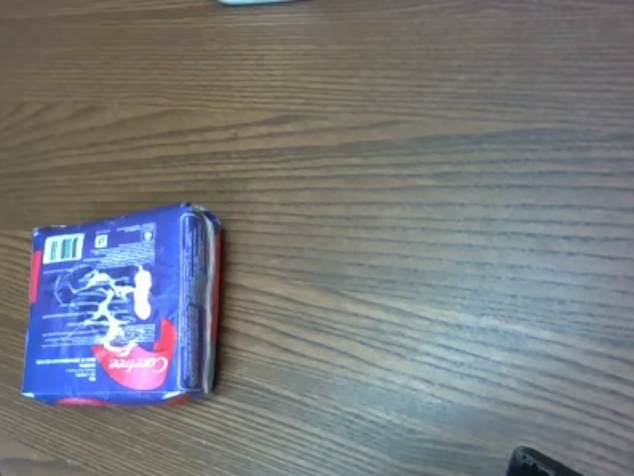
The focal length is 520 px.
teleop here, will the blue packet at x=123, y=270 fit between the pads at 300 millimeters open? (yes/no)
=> Yes
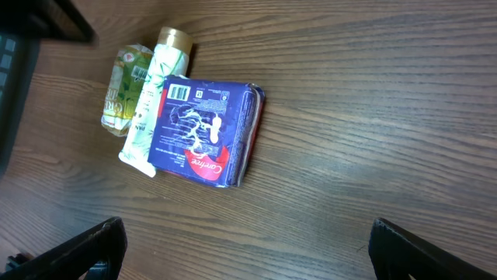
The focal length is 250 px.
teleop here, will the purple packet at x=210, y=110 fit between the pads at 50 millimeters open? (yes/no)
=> No
